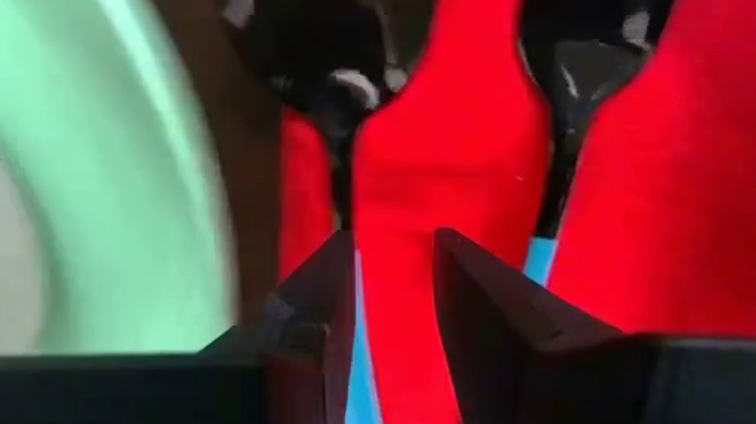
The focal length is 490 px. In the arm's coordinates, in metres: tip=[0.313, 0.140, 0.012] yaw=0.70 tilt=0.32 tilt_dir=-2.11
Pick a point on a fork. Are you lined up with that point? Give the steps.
Fork: at (590, 0)
Going straight down, the gripper lands at: (402, 217)
Offset right in the image ≈ 0.033 m
Offset up in the image ≈ 0.053 m
Image right, in the arm's axes = (cos(yaw), sin(yaw)) = (cos(0.70), sin(0.70)) = (0.765, 0.644)
Image up, in the arm's axes = (-sin(yaw), cos(yaw)) = (-0.644, 0.765)
Move = offset right × image right + offset up × image up = 0.033 × (0.765, 0.644) + 0.053 × (-0.644, 0.765) = (-0.009, 0.062) m
Target = tip + move = (0.313, 0.140) + (-0.009, 0.062) = (0.304, 0.202) m
Distance to move = √((-0.009)² + 0.062²) = 0.063 m
Lined up (within 0.02 m)? 0.063 ≥ 0.02, so no
